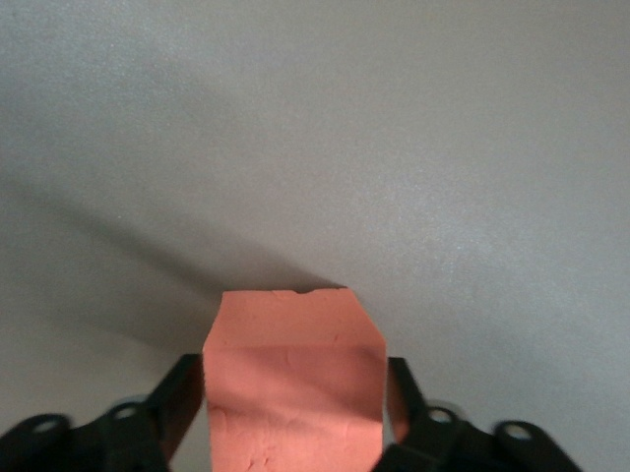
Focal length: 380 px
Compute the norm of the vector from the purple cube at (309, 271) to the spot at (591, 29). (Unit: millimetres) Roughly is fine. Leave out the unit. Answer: Not found.
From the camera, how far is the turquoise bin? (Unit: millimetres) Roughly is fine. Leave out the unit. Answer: Not visible.
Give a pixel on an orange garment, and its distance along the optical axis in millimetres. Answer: Orange garment not visible.
